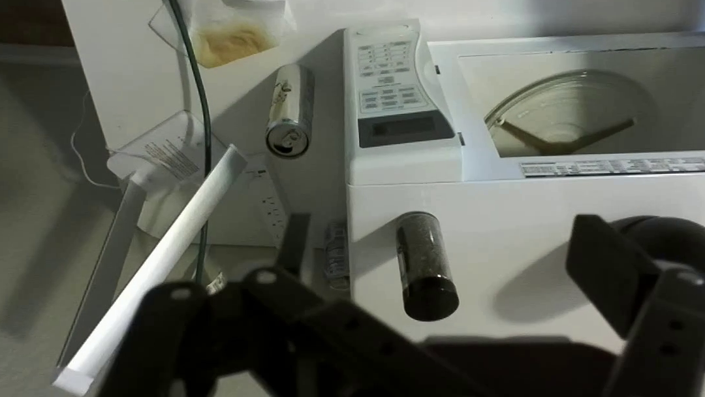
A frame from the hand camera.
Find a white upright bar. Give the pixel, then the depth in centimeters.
(154,271), 54.5 centimetres
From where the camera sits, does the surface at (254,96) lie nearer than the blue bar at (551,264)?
Not in this picture.
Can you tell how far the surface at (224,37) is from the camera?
About 64.0 centimetres.
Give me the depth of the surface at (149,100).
About 70.4 centimetres.
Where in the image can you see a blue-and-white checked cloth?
Not found.
